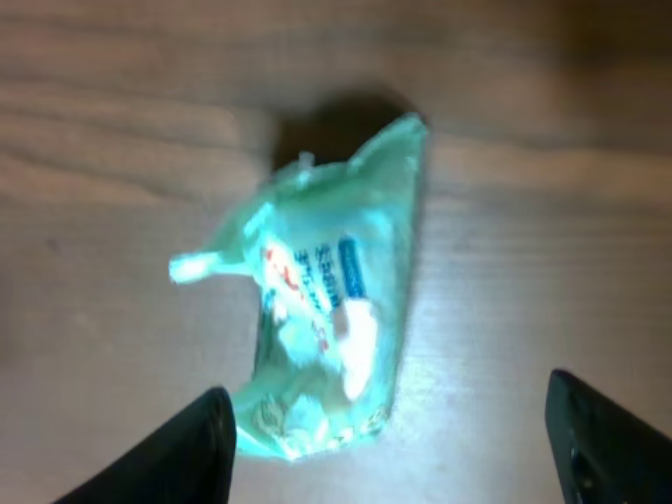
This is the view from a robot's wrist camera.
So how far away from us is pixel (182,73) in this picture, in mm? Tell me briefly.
151 mm or so.
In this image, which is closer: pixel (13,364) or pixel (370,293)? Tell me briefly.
That's pixel (370,293).
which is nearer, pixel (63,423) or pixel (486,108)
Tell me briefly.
Pretty sure it's pixel (486,108).
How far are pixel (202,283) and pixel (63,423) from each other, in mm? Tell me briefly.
The distance is about 124 mm.
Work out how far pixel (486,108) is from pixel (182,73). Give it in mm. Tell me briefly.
~98 mm
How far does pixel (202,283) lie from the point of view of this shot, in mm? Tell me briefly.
Somewhere near 185 mm.
